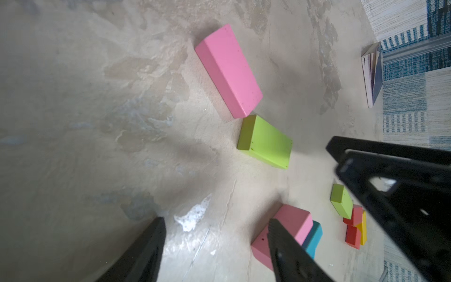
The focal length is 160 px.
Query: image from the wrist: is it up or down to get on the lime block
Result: Up.
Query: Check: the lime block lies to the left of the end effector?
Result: No.
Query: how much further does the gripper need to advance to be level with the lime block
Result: Approximately 51 millimeters.
